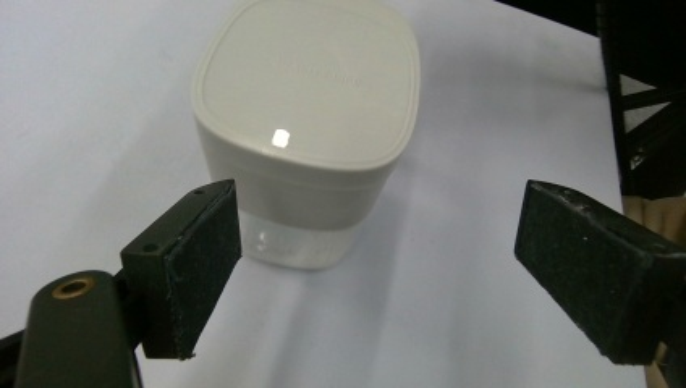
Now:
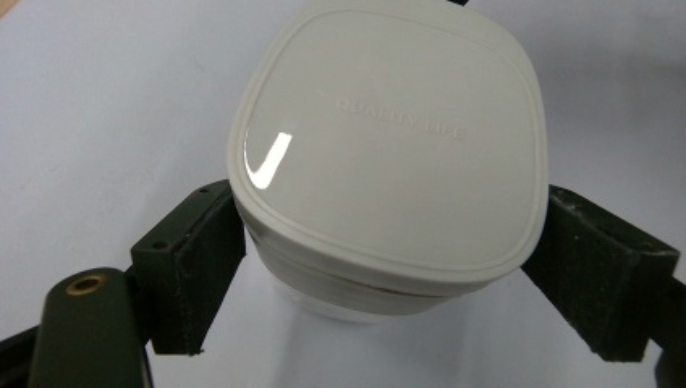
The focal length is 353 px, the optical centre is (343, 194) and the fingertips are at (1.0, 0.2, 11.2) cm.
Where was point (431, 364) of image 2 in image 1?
[369, 305]
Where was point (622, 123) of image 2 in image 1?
[523, 120]
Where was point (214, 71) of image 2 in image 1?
[179, 60]
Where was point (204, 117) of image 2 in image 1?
[169, 98]
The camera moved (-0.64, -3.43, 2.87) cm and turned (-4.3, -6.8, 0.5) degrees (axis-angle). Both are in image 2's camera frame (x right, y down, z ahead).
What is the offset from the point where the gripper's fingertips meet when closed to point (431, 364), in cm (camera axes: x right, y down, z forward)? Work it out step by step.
Match in image 1: (369, 305)
Lens distortion: small
Without the rotation = (369, 305) rotated by (4.3, 6.8, -0.5) degrees = (412, 278)
Disparity in y = 278 - 364 = -86 px
Pixels from centre = 278 - 194 = 84 px
Depth = (focal length * move down - pixels from centre * move ahead) / disparity = (353 * (-3.43) - 84 * 2.87) / (-86) = (-1210.79 - 241.08) / (-86) = -1451.87 / (-86) = 16.9 cm
Right of the camera = (x - centre x) * depth / focal length = (431 - 343) * 16.9 / 353 = 4.2 cm
Down from the camera = (y - centre y) * depth / focal length = (364 - 194) * 16.9 / 353 = 8.1 cm
From the fingertips = (right, down, depth) - fingertips = (4.2, 8.1, 16.9) - (1.0, 0.2, 11.2) = (3.2, 7.9, 5.7) cm
Between the fingers? no
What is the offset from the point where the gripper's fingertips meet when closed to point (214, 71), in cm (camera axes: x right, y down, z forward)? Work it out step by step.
Match in image 1: (179, 60)
Lens distortion: small
Without the rotation = (179, 60) rotated by (4.3, 6.8, -0.5) degrees = (222, 37)
Disparity in y = 37 - 71 = -34 px
Pixels from centre = 37 - 194 = -157 px
Depth = (focal length * move down - pixels from centre * move ahead) / disparity = (353 * (-3.43) - (-157) * 2.87) / (-34) = (-1210.79 - (-450.59)) / (-34) = -760.2 / (-34) = 22.4 cm
Right of the camera = (x - centre x) * depth / focal length = (214 - 343) * 22.4 / 353 = -8.2 cm
Down from the camera = (y - centre y) * depth / focal length = (71 - 194) * 22.4 / 353 = -7.8 cm
From the fingertips = (right, down, depth) - fingertips = (-8.2, -7.8, 22.4) - (1.0, 0.2, 11.2) = (-9.2, -8.0, 11.2) cm
Between the fingers? no
